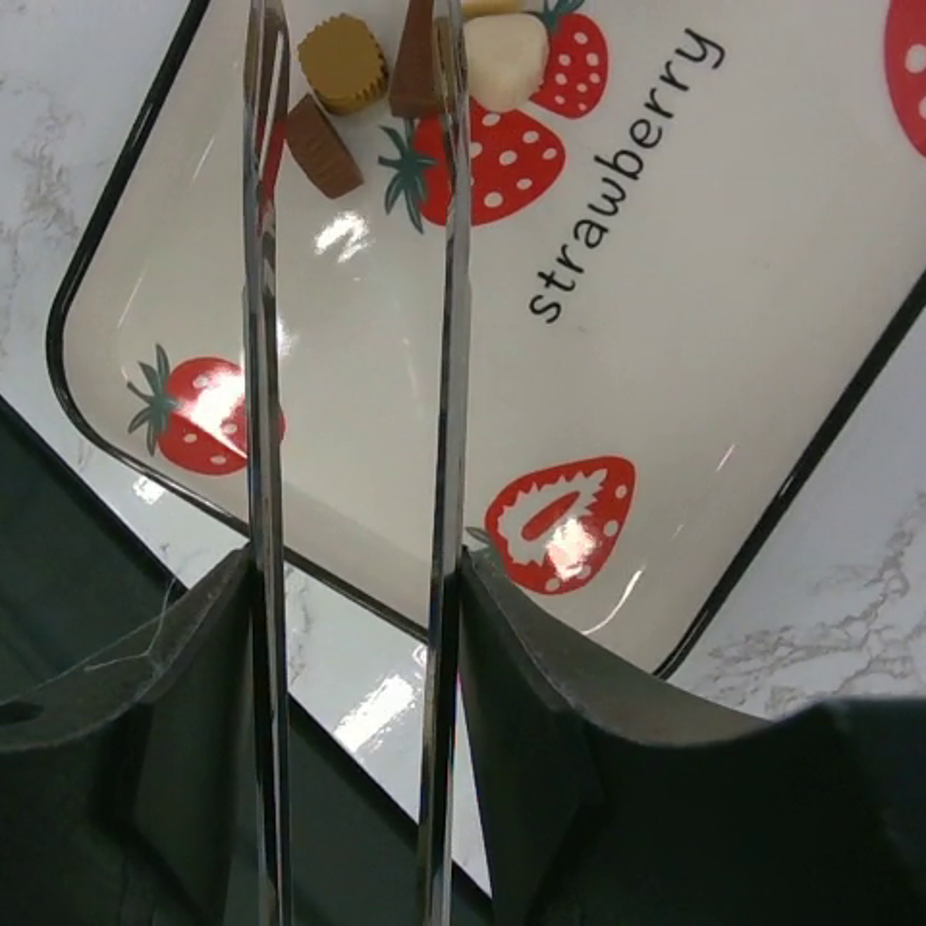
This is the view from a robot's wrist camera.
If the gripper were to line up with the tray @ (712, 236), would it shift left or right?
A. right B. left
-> A. right
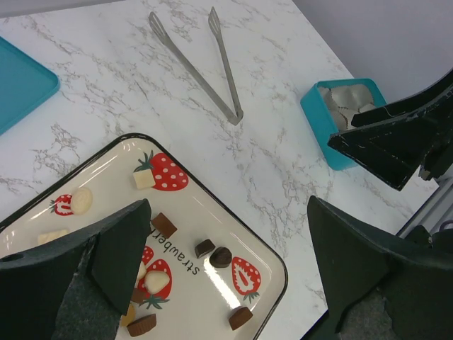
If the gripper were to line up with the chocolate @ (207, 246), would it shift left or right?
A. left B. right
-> A. left
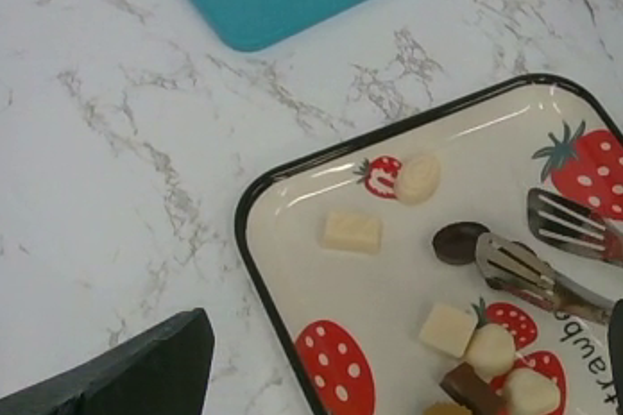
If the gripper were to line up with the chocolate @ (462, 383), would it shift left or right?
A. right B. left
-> A. right
